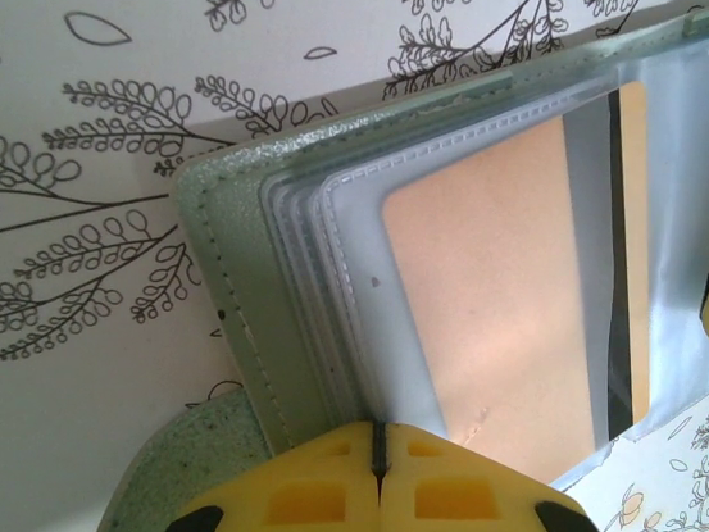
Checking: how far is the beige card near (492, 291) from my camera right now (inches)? 3.5in
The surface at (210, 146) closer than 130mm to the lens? yes
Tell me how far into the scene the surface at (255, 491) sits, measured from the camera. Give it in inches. 2.7in
